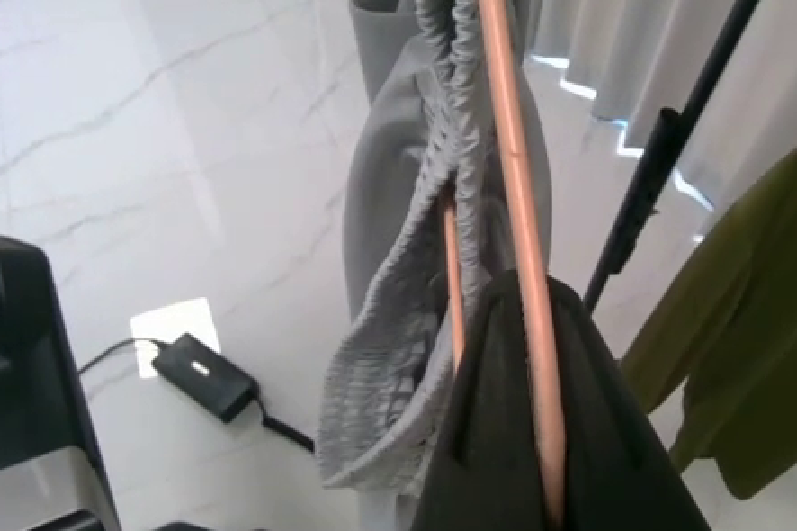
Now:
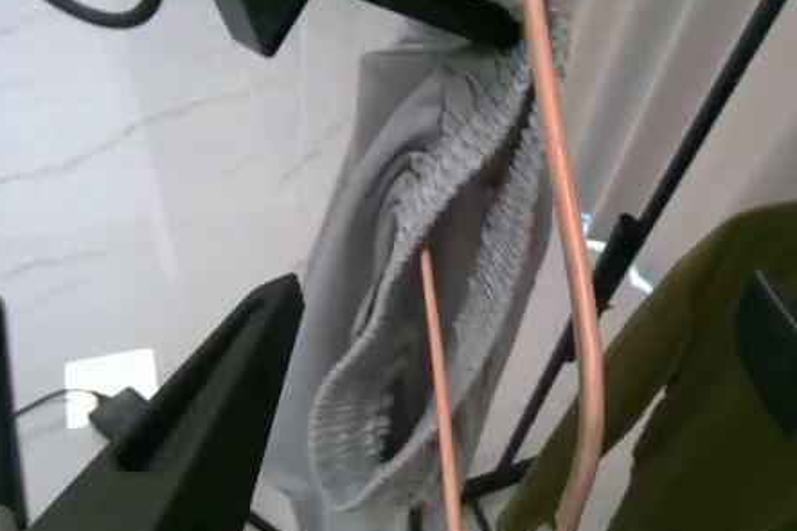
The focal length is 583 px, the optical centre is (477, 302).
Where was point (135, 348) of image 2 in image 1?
[191, 297]
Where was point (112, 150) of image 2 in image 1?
[138, 100]
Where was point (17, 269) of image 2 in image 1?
[65, 229]
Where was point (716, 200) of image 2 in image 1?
[767, 89]
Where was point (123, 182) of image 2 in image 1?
[153, 132]
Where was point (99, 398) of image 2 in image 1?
[159, 346]
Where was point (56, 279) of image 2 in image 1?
[104, 235]
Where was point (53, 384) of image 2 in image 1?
[118, 335]
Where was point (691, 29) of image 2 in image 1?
out of view
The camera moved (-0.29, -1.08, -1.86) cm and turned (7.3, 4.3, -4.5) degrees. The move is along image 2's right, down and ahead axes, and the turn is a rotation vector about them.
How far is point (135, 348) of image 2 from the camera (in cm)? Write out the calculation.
Same point in image 1: (191, 297)
Lens distortion: small
With the camera's turn undone = (191, 297) rotated by (-7.3, -4.3, 4.5) degrees = (131, 348)
Parallax in x = 131 - 135 = -4 px, too small to triangulate
Estimated depth: about 127.5 cm
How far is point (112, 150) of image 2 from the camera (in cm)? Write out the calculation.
Same point in image 1: (138, 100)
Lens distortion: small
With the camera's turn undone = (138, 100) rotated by (-7.3, -4.3, 4.5) degrees = (106, 145)
Parallax in x = 106 - 112 = -6 px, too small to triangulate
Estimated depth: about 163.4 cm
